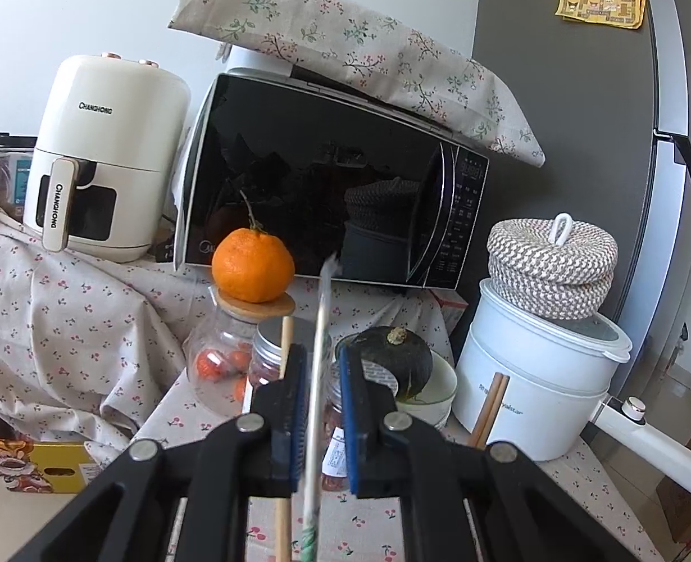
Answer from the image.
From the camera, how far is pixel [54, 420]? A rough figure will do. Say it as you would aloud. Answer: three hundred fifty-two millimetres
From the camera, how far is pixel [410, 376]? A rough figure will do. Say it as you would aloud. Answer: three hundred fifty-two millimetres
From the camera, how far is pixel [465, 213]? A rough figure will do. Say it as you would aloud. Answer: five hundred forty-five millimetres
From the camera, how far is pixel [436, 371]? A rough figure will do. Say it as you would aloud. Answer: four hundred six millimetres
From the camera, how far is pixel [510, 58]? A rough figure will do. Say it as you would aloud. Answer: six hundred fifty millimetres
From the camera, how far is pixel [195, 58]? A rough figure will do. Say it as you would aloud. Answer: five hundred sixty-eight millimetres
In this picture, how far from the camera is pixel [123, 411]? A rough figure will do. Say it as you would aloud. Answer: four hundred two millimetres
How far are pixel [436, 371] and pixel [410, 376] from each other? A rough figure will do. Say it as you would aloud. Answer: seventy-one millimetres
